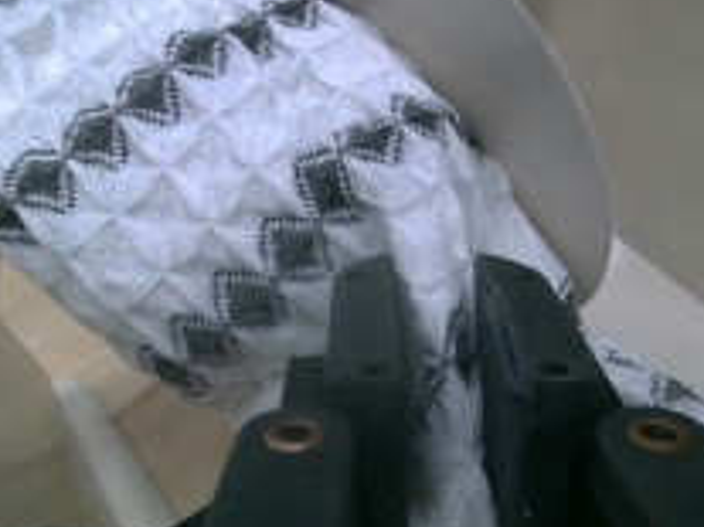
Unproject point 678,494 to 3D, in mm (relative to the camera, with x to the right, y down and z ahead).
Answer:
(28, 20, 62)

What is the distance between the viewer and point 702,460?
2.60 inches

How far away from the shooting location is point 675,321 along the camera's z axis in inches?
9.60

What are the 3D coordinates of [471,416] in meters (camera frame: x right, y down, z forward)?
(0.015, 0.020, 0.094)

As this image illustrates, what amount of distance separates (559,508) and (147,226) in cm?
6.3

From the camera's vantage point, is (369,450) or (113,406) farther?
(113,406)

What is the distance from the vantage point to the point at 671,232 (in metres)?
0.241

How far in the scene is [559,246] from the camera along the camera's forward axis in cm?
13.4

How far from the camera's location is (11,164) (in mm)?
100

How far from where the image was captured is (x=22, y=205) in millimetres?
100

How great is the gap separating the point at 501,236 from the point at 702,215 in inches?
5.30

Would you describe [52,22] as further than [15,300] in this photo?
No

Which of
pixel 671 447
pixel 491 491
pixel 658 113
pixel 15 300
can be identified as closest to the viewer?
pixel 671 447

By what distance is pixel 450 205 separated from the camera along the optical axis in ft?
0.336

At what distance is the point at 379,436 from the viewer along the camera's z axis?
76mm

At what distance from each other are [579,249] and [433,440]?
55 millimetres

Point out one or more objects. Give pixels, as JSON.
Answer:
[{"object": "curved rack plate", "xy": [443, 52]}]

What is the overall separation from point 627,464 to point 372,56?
71 millimetres
